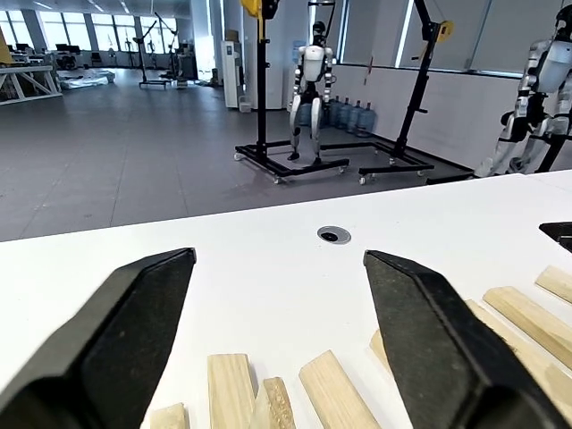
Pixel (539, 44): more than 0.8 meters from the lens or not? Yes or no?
Yes.
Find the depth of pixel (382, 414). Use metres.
0.24
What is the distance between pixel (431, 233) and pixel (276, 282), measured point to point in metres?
0.31
